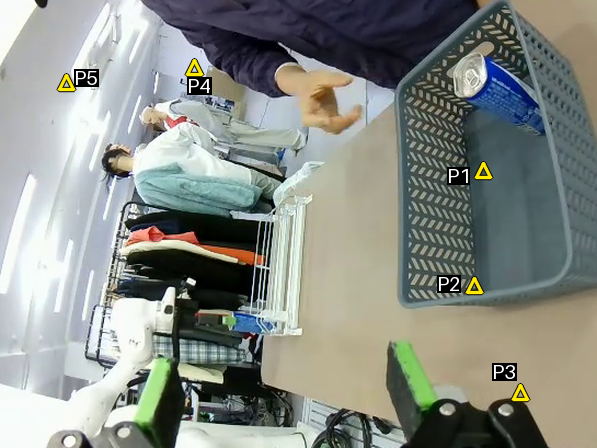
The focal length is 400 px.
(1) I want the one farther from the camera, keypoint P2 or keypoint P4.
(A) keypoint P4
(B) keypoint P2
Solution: (A) keypoint P4
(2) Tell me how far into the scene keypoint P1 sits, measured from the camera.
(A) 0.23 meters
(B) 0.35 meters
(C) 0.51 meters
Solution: (C) 0.51 meters
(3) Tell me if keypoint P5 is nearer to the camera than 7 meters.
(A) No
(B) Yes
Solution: (B) Yes
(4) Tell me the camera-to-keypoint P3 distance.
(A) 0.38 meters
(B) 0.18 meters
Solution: (A) 0.38 meters
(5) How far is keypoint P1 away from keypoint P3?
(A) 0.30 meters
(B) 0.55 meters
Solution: (A) 0.30 meters
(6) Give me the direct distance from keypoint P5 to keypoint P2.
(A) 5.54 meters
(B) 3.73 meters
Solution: (B) 3.73 meters
